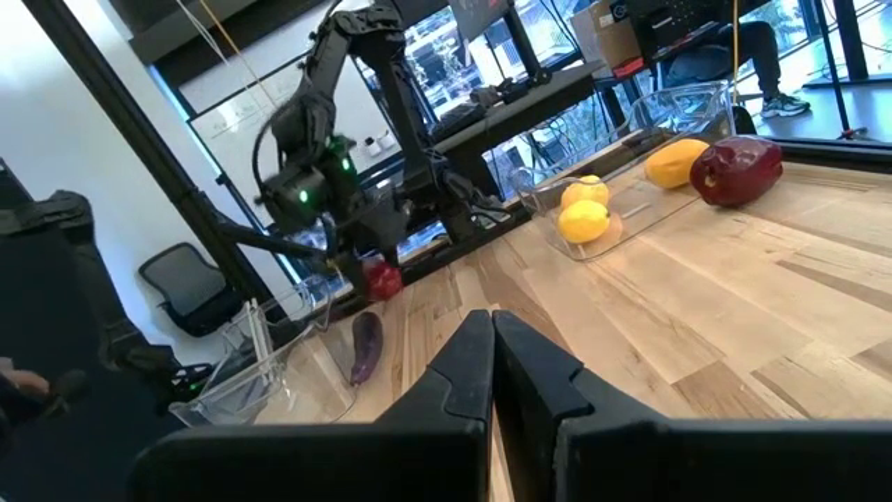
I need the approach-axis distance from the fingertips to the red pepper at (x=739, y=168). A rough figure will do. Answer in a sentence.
Ignoring sideways offset, the red pepper at (x=739, y=168) is ahead of the fingertips along the tool axis by 14 in.
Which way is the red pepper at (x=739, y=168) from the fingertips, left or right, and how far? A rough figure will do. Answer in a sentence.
For the fingers to line up with the red pepper at (x=739, y=168), the hand should shift 11 in right.
